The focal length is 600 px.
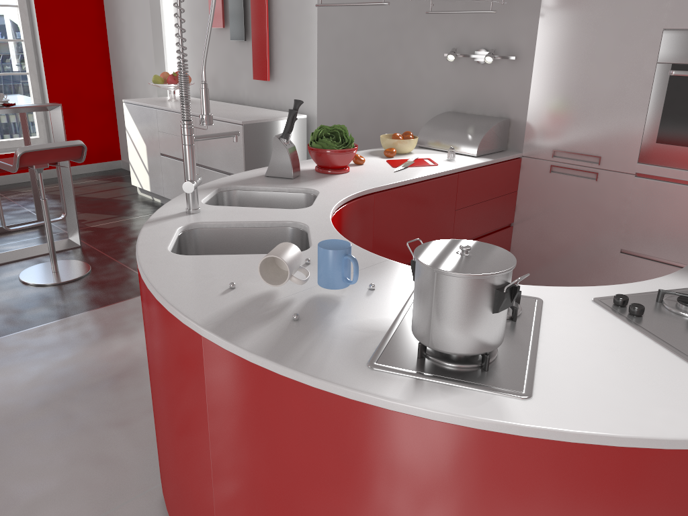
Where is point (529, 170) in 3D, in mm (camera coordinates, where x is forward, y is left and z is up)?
(3243, -1011, 474)

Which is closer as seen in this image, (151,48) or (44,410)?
(44,410)

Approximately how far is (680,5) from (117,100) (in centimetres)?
554

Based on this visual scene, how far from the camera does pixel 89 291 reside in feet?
11.7

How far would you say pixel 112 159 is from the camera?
666 cm

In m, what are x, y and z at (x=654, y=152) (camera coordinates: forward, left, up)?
(2.78, -1.45, 0.49)

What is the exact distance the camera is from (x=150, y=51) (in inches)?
226

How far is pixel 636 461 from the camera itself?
95cm

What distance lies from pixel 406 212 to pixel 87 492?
1.64 metres

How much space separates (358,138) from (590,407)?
327cm

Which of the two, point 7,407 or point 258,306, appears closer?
point 258,306

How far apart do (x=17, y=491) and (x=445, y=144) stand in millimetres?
2481

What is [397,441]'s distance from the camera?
3.42ft

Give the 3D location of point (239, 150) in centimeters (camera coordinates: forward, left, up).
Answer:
(429, 75, 77)

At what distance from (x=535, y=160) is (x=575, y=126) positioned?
10.8 inches

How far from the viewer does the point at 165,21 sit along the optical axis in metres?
5.81

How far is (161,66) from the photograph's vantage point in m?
5.79

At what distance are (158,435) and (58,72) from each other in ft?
17.9

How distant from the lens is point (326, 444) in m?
1.12

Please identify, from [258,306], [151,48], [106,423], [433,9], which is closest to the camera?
[258,306]

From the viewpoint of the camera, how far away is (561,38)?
116 inches

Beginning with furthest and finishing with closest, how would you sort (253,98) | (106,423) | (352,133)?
1. (253,98)
2. (352,133)
3. (106,423)

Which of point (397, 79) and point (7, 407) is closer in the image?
point (7, 407)
